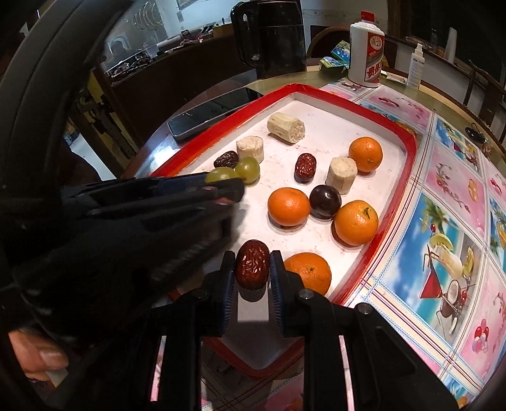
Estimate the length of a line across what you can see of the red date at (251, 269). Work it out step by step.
Real size ≈ 3.1 cm
Edge pixels: (251, 290), (252, 239)
Size in pixels = √((252 - 251)² + (290 - 239)²) = 51 px
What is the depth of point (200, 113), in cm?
28.5
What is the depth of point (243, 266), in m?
0.110
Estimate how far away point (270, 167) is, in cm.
19.9
